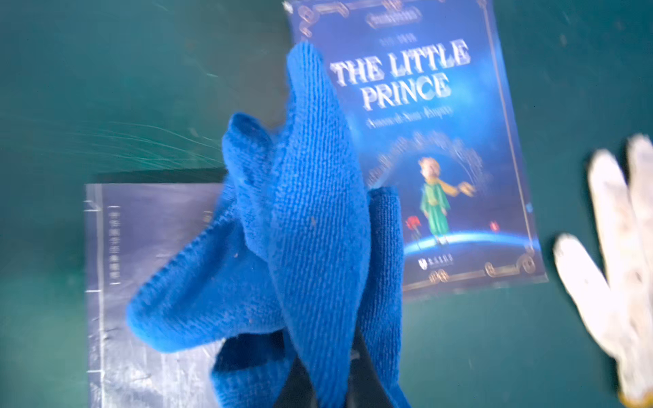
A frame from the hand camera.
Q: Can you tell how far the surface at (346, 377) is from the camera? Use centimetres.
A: 6.3
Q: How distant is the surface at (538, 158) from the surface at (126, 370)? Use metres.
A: 0.352
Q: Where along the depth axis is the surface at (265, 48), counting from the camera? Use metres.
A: 0.171
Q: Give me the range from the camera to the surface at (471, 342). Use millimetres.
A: 196
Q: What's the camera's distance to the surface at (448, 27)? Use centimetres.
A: 17.6
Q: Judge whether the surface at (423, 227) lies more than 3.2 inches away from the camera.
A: Yes
